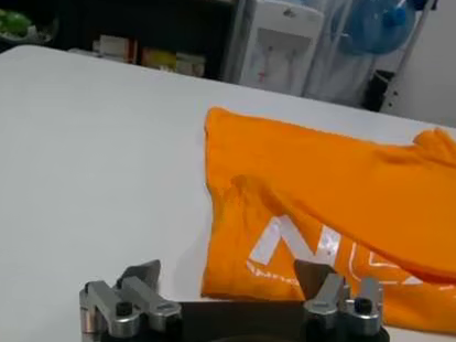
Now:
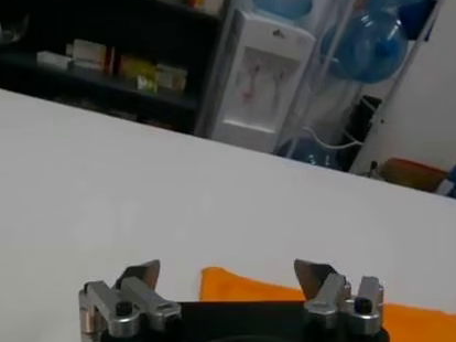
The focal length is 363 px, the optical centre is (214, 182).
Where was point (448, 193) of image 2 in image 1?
out of view
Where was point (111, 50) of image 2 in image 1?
[134, 43]
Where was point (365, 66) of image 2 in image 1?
[374, 38]
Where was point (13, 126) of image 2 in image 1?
[76, 72]
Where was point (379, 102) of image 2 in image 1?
[392, 74]
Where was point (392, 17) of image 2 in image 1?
out of view
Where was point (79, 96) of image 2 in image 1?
hidden
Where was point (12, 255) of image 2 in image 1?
[95, 137]
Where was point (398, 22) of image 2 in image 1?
out of view
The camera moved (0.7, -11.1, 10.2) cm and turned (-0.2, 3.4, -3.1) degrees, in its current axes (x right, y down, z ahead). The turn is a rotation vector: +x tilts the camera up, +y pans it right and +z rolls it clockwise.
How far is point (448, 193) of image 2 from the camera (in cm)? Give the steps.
In image 1: out of view, so can't triangulate
Depth by eye ~ 195.3 cm
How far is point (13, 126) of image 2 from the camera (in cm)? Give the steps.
In image 1: (76, 72)
Lens distortion: small
With the camera's turn undone = (76, 72) rotated by (0.2, -3.4, 3.1) degrees = (57, 60)
Parallax in y = 60 - 126 = -66 px
Pixels from centre = 60 - 182 = -122 px
Depth = (focal length * move down - pixels from centre * move ahead) / parallax = (363 * (-11.1) - (-122) * 10.2) / (-66) = (-4029.3 - (-1244.4)) / (-66) = -2784.9 / (-66) = 42.2 cm
